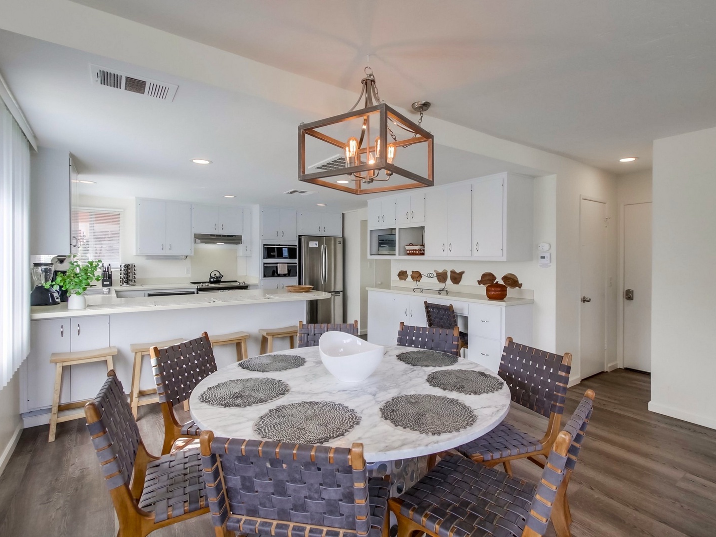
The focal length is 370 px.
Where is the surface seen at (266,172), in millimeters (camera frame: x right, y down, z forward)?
(-906, -956, 3756)

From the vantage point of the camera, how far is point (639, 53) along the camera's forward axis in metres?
1.82

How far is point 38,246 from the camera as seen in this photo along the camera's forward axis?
3040mm

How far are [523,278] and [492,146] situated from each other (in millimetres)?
1592

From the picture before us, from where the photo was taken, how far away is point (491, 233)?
12.5ft

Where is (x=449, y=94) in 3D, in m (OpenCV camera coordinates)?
(0.57, -1.07, 2.29)

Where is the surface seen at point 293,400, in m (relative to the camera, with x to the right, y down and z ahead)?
(-0.27, 0.55, 1.57)

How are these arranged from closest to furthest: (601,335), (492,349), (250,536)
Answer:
1. (250,536)
2. (492,349)
3. (601,335)

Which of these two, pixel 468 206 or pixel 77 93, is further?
pixel 468 206

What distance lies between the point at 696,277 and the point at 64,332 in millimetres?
5156

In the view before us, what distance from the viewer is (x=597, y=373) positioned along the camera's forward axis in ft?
14.0

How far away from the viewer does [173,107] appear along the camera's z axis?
6.99 ft

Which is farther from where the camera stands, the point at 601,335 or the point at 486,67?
the point at 601,335

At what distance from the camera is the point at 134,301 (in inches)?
142

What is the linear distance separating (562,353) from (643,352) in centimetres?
141

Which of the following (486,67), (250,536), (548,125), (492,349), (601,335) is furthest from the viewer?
(601,335)

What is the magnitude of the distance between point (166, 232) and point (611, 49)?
573cm

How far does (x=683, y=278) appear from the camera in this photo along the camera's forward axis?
9.85 feet

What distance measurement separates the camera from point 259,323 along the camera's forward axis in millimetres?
4069

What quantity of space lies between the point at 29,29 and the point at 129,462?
1.66 metres

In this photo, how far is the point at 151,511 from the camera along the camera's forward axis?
131cm

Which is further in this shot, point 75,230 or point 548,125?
point 75,230

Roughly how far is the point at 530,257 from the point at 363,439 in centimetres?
325
